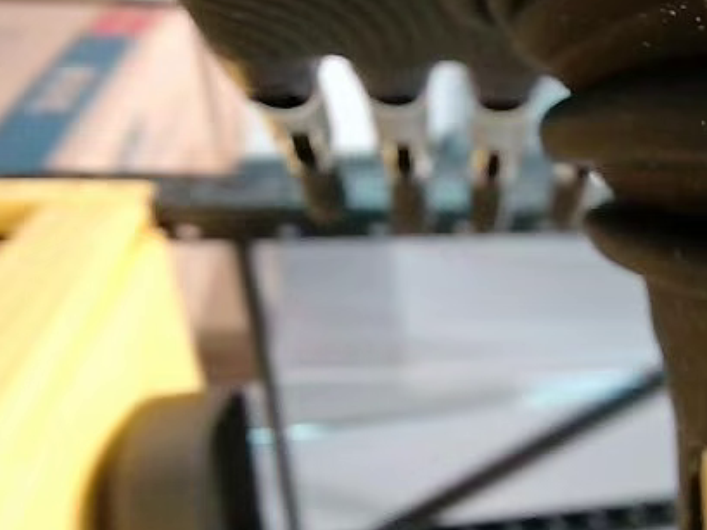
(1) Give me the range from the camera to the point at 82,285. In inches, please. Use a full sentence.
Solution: The point at 82,285 lies at roughly 9.6 in from the camera.
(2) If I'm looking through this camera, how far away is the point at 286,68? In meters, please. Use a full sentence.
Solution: The estimated depth of the point at 286,68 from the camera is 0.096 m.
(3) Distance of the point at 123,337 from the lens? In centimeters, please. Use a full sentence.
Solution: The depth of the point at 123,337 is 26.7 cm.
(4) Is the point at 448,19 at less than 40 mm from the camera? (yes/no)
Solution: No.
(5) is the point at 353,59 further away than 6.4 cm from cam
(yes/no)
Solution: Yes.
